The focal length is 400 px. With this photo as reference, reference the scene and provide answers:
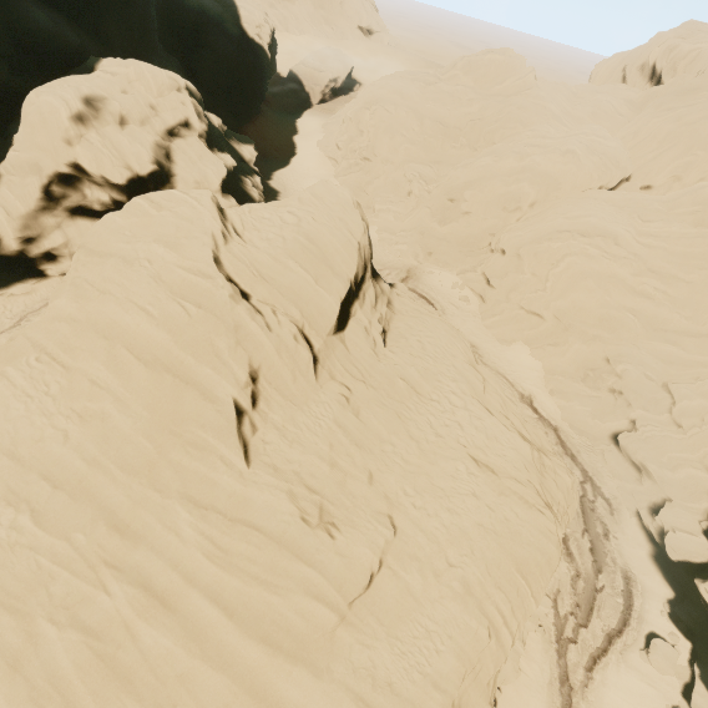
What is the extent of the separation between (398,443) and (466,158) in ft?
113

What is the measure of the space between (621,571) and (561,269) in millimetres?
19258

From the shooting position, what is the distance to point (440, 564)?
41.0 feet

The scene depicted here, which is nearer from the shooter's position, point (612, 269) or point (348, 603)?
point (348, 603)

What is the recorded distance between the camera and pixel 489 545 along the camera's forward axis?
531 inches

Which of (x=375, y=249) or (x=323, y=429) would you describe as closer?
(x=323, y=429)

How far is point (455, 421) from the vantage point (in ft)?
57.8

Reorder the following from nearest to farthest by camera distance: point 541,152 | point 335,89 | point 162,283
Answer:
point 162,283
point 541,152
point 335,89

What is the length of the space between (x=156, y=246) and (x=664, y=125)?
40.5 metres

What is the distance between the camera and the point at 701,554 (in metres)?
19.2

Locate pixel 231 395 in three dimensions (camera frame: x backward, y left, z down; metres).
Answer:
(-12.89, 3.95, 1.35)

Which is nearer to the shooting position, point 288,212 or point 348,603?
point 348,603

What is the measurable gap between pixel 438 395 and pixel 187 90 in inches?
1185

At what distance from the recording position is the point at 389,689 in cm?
1046

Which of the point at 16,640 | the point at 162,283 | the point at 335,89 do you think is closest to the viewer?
the point at 16,640

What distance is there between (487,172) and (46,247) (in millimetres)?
34263

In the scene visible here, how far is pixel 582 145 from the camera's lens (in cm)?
3234

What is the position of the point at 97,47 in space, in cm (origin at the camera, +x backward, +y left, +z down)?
(-3300, 2100, -2510)

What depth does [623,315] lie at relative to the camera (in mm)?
26925

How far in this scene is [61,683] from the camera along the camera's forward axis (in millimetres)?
9936

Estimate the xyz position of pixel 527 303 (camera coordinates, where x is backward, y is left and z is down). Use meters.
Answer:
(-31.02, -13.59, -3.94)

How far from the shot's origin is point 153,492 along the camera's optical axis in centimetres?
1196

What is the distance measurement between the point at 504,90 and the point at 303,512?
149 ft
